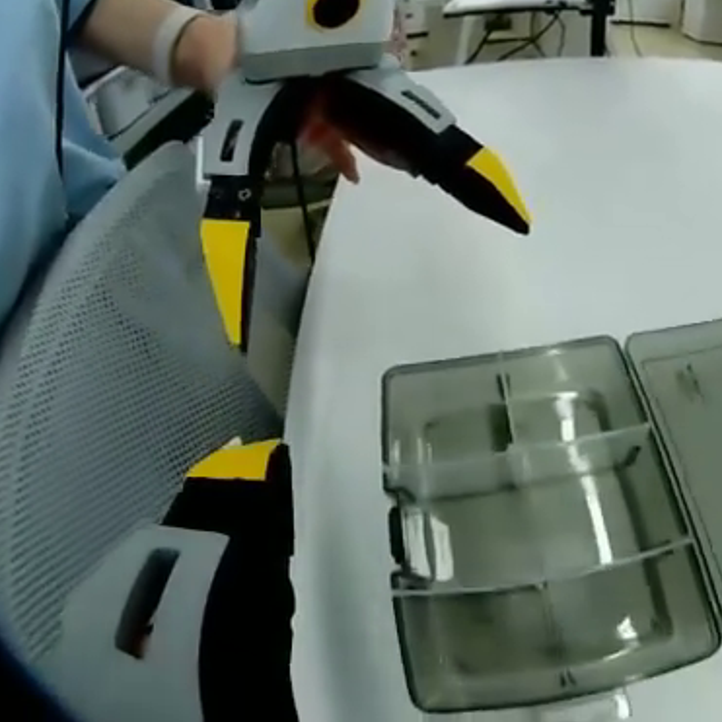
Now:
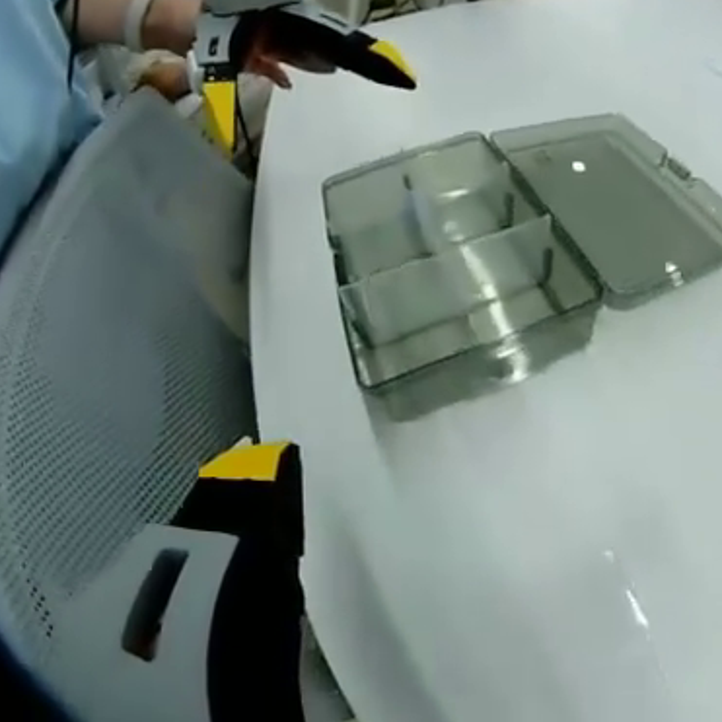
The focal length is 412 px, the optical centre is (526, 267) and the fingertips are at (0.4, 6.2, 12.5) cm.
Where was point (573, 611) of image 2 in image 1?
out of view
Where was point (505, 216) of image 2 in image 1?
[623, 459]
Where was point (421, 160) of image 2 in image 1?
[524, 363]
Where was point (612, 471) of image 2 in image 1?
out of view
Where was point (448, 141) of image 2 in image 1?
[568, 343]
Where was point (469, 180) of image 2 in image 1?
[585, 383]
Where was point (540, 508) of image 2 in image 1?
out of view
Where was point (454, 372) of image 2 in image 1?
[534, 708]
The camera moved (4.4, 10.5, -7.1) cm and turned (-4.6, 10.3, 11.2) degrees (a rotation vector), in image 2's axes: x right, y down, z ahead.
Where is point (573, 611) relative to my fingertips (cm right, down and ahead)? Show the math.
Match in image 1: out of view, so can't triangulate
Depth by eye ≈ 12.8 cm
Right of the camera ≈ 2.0 cm
Down from the camera ≈ 14.4 cm
From the fingertips = (right, down, depth) - fingertips = (2.0, 14.4, 12.8) - (0.4, 6.2, 12.5) = (1.6, 8.2, 0.3) cm
Would the fingertips close on that exact spot? no
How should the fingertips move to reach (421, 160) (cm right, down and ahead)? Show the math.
Match in image 1: (524, 363)
Lens distortion: small
Corrected for the turn = (524, 363) rotated by (4.6, -10.3, -11.2) degrees = (466, 336)
Parallax in y = 336 - 160 = 176 px
Pixels from centre = 336 - 267 = 69 px
Depth = (focal length · move down - pixels from centre · move ahead) / parallax = (412 · 10.5 - 69 · (-7.1)) / 176 = (4326 - (-489.9)) / 176 = 4815.9 / 176 = 27.4 cm
Right of the camera ≈ -7.3 cm
Down from the camera ≈ -7.5 cm
From the fingertips = (right, down, depth) - fingertips = (-7.3, -7.5, 27.4) - (0.4, 6.2, 12.5) = (-7.7, -13.7, 14.9) cm
Would the fingertips close on that exact spot? no
